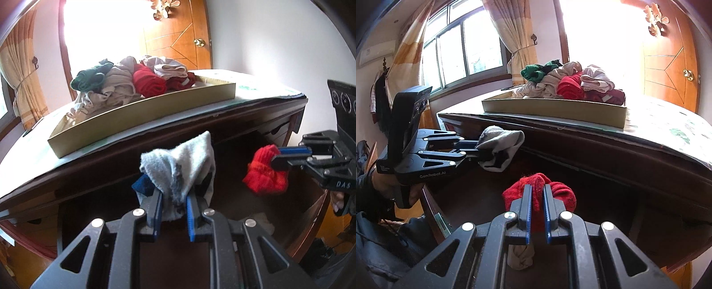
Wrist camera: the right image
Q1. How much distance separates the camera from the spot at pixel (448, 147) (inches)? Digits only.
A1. 6.0

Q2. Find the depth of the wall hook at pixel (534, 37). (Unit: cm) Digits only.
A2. 90.3

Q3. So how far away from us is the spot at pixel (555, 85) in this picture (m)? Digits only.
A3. 0.274

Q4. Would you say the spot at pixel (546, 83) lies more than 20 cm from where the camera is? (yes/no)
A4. yes

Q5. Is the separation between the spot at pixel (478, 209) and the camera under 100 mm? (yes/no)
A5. no

